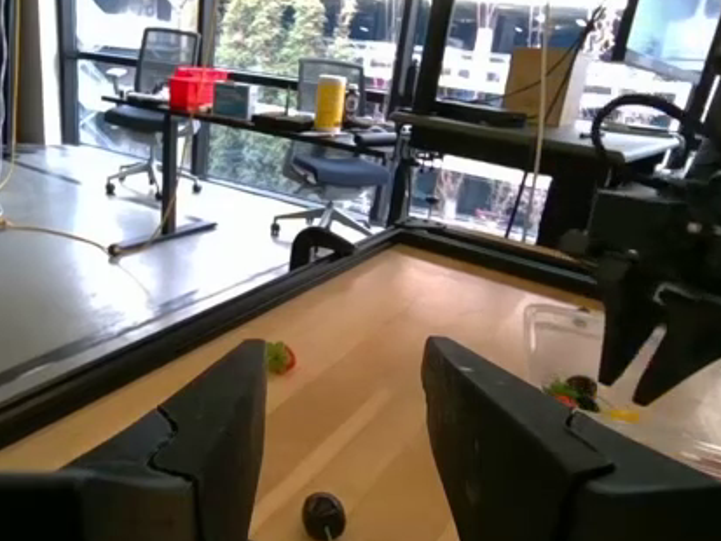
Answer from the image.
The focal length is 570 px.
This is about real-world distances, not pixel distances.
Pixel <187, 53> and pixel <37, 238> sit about 1.5 m from each other.
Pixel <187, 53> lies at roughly 3.4 m from the camera.
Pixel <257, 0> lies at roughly 3.5 m from the camera.
